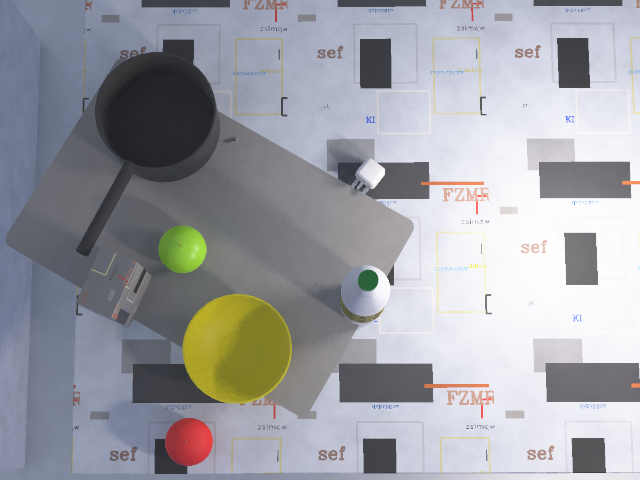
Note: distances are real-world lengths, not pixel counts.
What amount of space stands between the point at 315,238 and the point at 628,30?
666 millimetres

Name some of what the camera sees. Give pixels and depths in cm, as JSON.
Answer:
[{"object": "charger", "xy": [368, 175], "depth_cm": 202.1}, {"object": "bottle", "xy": [364, 294], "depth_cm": 178.1}]

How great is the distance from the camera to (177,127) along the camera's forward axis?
2075 millimetres

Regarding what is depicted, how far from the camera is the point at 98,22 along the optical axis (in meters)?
2.11

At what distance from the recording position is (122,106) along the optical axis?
2.08m

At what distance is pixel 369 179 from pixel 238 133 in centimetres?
24.7

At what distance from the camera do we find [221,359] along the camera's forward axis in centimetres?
200.9

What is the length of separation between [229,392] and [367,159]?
0.46 metres

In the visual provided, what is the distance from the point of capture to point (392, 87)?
209.0 centimetres

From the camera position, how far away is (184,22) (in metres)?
2.11

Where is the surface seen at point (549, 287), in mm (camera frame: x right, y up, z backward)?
(391, -81, -2031)

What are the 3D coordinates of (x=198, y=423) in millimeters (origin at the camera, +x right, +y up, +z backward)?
(-198, -299, -1943)

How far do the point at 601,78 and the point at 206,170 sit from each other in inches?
27.95

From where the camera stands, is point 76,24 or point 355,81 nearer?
point 355,81

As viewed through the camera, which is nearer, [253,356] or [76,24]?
[253,356]

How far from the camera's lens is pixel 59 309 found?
284.3 cm

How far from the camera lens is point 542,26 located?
2.11 metres

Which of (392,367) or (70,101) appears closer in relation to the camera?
(392,367)
